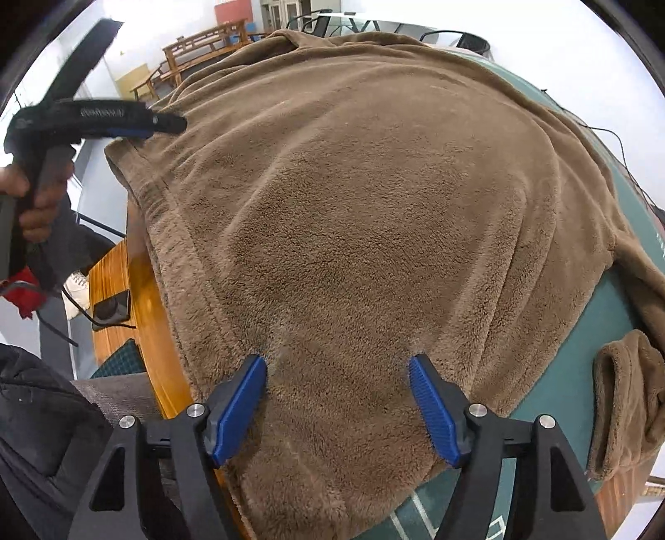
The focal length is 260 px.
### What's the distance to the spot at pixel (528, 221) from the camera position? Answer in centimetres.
That's 12.9 centimetres.

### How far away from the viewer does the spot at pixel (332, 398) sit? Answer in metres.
It's 0.097 metres away.

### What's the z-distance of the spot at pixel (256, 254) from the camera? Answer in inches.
About 4.7 inches from the camera.

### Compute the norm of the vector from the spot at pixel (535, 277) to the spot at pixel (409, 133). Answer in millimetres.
It comes to 135 millimetres.

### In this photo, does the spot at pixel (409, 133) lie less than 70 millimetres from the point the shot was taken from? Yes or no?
no

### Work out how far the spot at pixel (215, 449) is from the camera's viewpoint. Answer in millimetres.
Its depth is about 56 millimetres.

